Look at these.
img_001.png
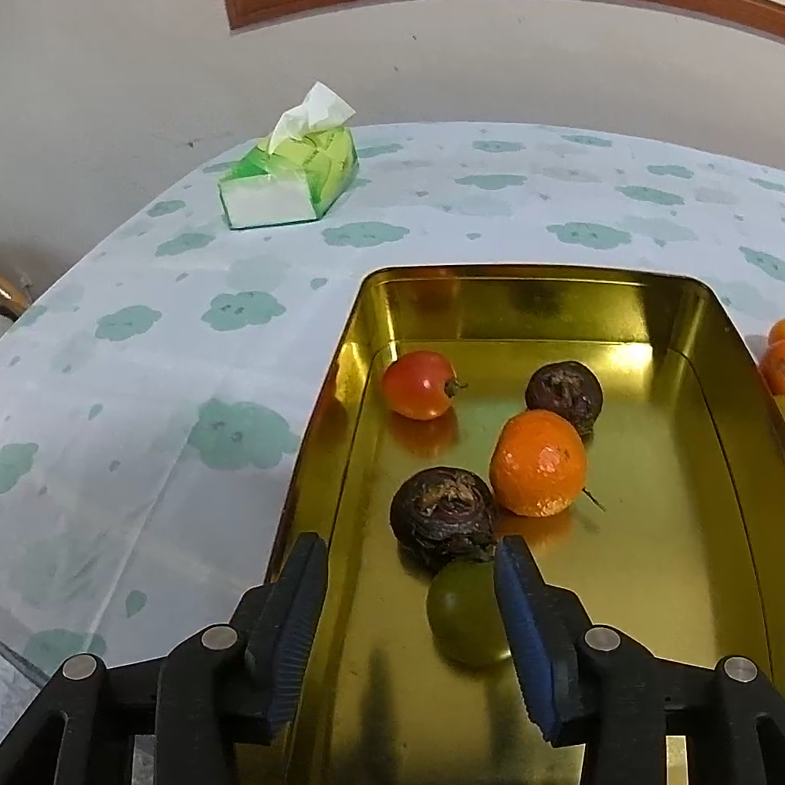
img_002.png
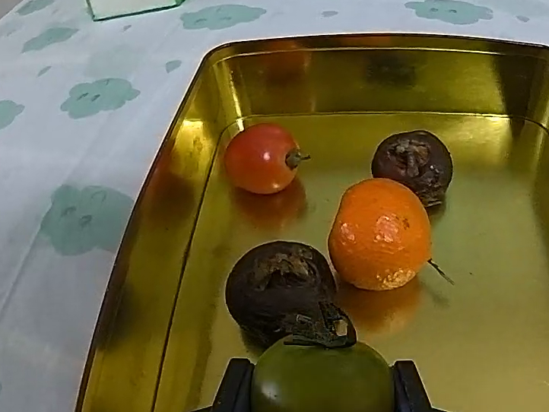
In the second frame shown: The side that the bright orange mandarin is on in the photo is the right.
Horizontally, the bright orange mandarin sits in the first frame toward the right.
